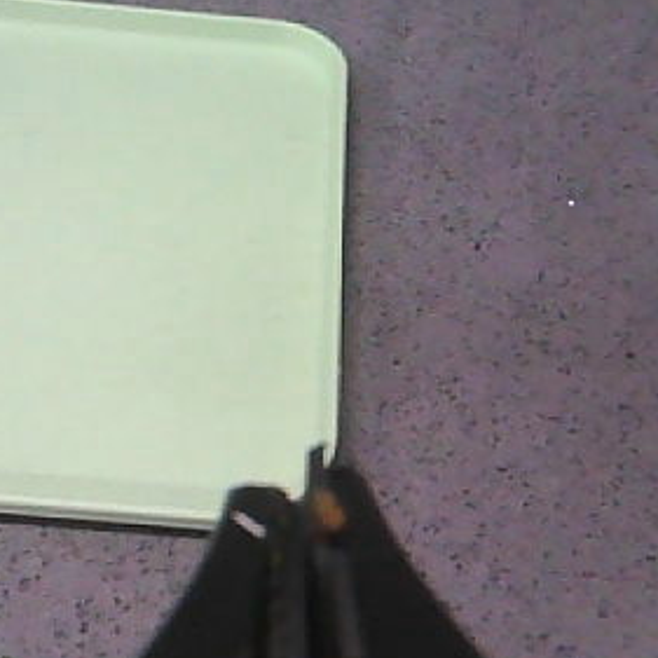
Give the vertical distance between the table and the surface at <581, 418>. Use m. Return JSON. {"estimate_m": 0.00}
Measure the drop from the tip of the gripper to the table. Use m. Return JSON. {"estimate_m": 0.19}
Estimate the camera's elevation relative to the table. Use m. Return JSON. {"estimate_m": 0.29}
